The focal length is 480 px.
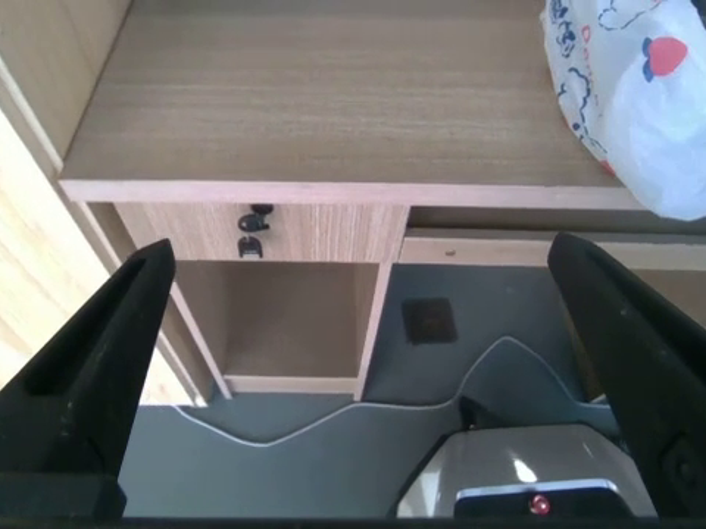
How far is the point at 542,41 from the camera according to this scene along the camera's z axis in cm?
55.2

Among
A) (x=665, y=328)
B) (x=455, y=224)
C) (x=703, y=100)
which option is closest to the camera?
(x=665, y=328)

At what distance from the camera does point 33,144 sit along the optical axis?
14.22 inches

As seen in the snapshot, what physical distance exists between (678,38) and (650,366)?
333mm

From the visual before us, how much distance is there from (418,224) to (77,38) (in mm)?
371

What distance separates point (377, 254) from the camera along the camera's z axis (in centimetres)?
51.1

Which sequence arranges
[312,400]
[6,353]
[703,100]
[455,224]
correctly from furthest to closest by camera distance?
1. [312,400]
2. [6,353]
3. [455,224]
4. [703,100]

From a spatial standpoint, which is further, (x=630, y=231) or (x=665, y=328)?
(x=630, y=231)

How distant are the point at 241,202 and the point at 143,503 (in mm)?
719

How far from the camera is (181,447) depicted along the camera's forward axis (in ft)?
2.970

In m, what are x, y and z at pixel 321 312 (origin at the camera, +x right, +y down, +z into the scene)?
(-0.065, 0.097, 0.973)

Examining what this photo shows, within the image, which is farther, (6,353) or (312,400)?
(312,400)

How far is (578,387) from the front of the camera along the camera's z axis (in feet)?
3.446

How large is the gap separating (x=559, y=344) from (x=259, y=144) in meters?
0.912

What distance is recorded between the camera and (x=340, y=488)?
0.892 meters

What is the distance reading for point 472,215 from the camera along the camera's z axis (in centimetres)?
50.9

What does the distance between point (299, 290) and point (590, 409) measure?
2.125 feet

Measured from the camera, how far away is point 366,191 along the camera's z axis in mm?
412

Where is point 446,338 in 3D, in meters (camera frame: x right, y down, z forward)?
(0.205, 0.165, 1.087)

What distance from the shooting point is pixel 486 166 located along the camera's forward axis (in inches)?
16.87

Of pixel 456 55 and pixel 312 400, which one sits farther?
pixel 312 400

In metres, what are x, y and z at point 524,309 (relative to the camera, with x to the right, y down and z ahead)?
(0.394, 0.104, 1.147)

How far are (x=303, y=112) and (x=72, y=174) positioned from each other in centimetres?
21.1
